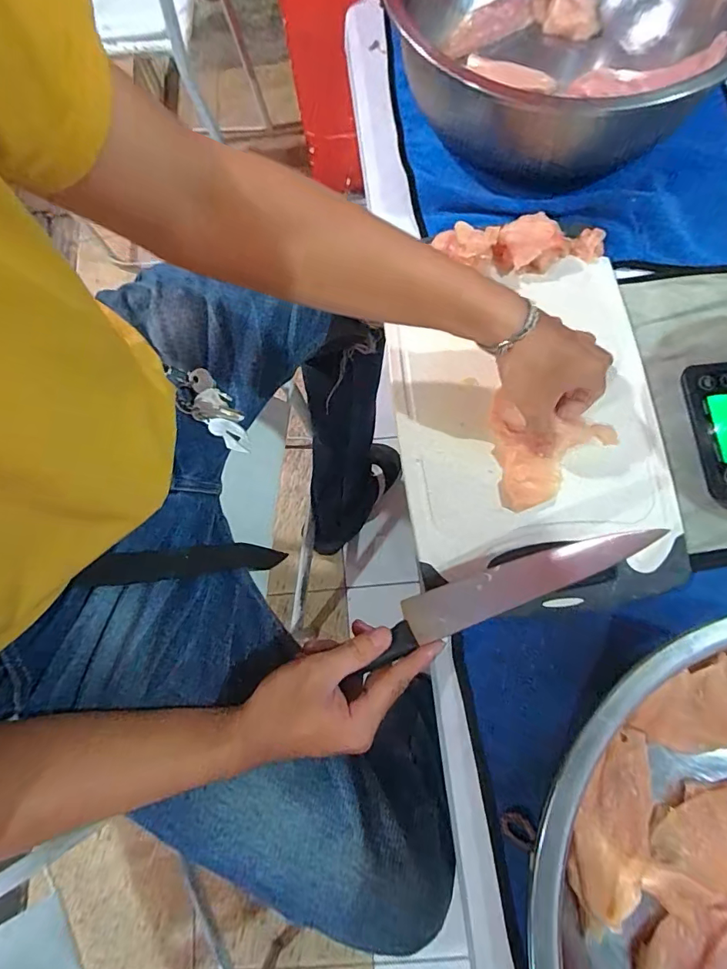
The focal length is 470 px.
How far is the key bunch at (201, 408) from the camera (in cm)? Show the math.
Edges: (171, 366), (245, 452)
Physical size ≈ 10.9 cm
Size in pixels = sqrt((245 - 171)^2 + (452 - 366)^2) = 113 px
Distance from the camera = focal length * physical size / size in pixels = 470 * 10.9 / 113 = 45.3 cm
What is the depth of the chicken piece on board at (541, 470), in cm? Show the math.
Edges: (493, 441), (616, 441)
Physical size ≈ 11.0 cm
Size in pixels = 616 - 493 = 123 px
Distance from the camera = focal length * physical size / size in pixels = 470 * 11.0 / 123 = 42.0 cm
